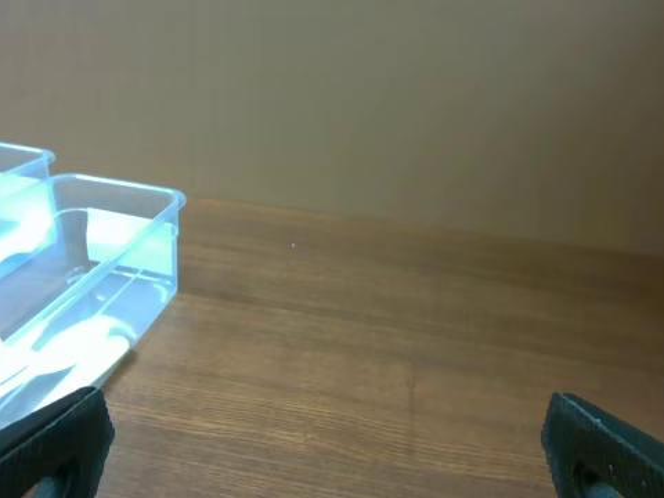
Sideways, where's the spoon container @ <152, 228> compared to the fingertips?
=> Left: 13 centimetres.
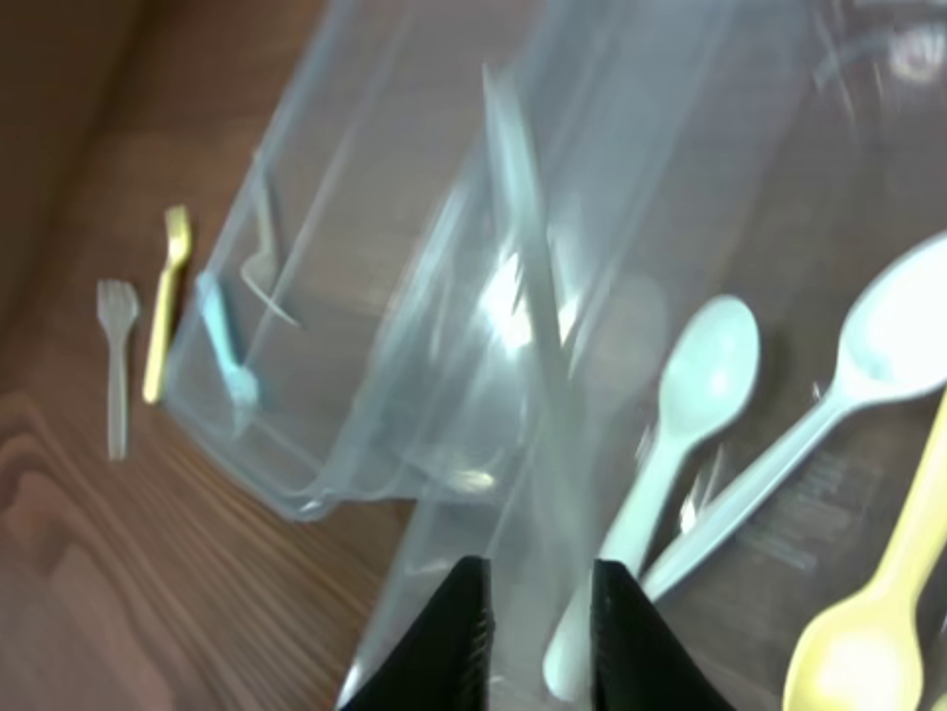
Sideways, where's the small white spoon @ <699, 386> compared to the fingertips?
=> Right: 6 centimetres.
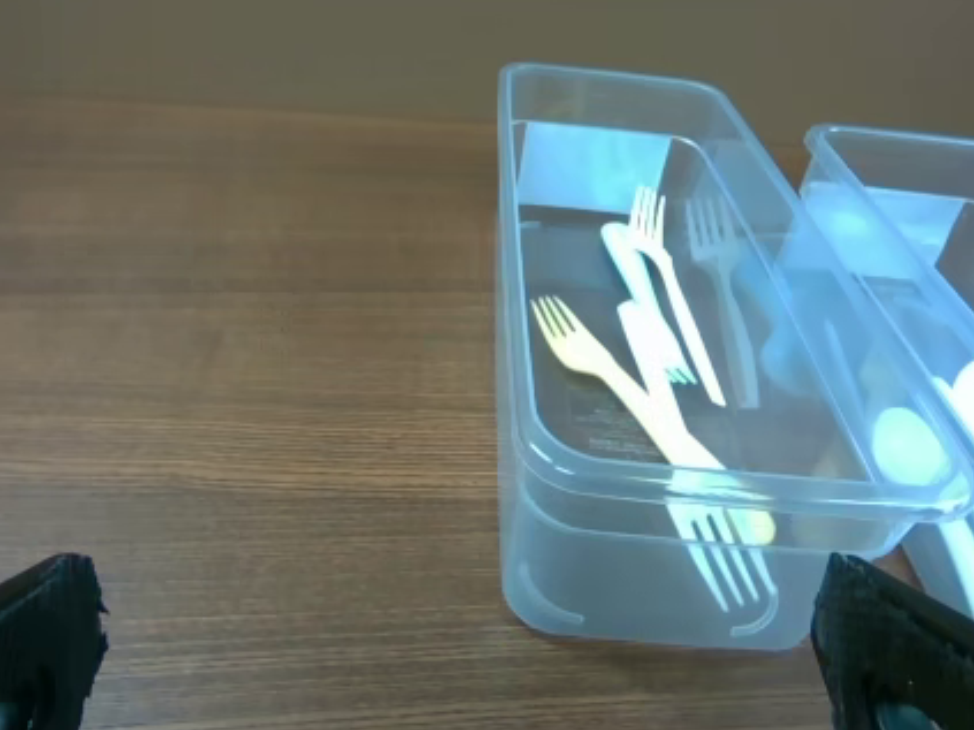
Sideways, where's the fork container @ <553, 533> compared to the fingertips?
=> Right: 3 centimetres.
